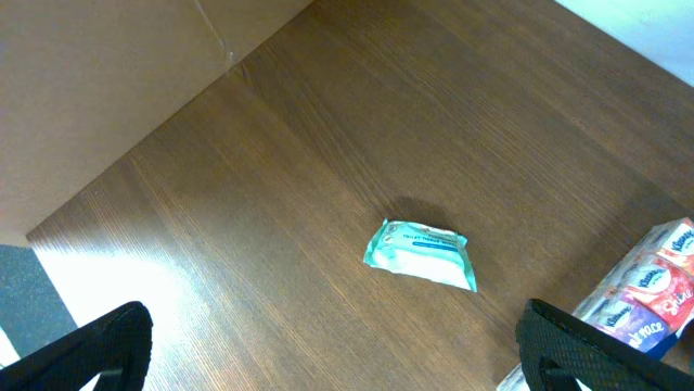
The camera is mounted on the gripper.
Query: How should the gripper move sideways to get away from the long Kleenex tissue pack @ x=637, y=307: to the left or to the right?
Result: Left.
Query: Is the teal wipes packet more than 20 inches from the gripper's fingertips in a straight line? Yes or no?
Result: No.
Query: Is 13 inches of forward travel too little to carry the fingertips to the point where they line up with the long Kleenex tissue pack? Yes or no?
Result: No.
